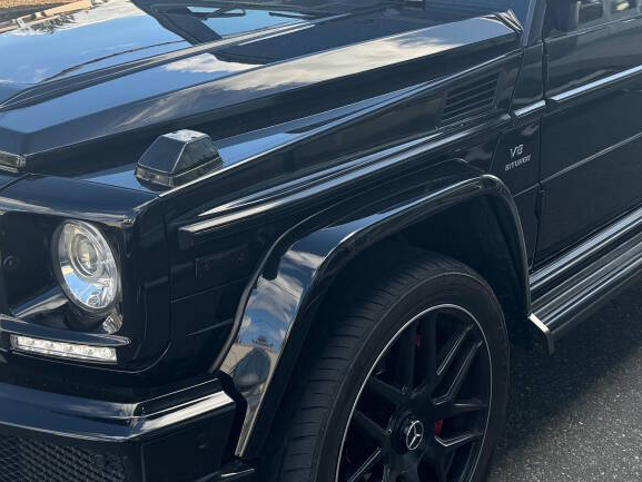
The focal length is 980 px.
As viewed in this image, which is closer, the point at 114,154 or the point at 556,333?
the point at 114,154

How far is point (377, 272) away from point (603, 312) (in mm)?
2120

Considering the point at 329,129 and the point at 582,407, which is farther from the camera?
the point at 582,407

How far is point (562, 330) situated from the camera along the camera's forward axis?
9.58 ft

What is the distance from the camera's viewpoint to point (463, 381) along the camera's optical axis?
263cm

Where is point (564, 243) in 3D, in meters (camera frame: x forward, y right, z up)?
(3.16, 0.79, -0.01)

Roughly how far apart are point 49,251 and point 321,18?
119cm

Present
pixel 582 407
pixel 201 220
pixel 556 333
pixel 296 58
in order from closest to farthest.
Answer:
pixel 201 220 < pixel 296 58 < pixel 556 333 < pixel 582 407

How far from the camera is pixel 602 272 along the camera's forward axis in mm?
3205

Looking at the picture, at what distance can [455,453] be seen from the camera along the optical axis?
270cm

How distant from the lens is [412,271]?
2.35 meters

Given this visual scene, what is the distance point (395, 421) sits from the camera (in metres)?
2.45

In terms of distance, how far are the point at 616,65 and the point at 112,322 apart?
194 centimetres

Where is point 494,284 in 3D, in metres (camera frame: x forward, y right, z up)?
(2.76, 0.49, -0.12)

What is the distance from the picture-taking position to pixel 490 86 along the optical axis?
263 cm

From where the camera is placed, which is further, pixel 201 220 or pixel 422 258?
pixel 422 258

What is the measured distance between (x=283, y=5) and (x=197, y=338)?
4.37ft

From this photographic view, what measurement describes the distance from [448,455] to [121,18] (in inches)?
63.1

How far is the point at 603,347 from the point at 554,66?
1.43 metres

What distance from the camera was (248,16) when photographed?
9.44 feet

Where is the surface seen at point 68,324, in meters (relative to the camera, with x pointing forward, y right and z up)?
(2.01, -0.51, -0.17)

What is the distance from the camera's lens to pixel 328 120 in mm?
2245

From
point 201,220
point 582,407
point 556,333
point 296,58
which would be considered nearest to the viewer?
point 201,220
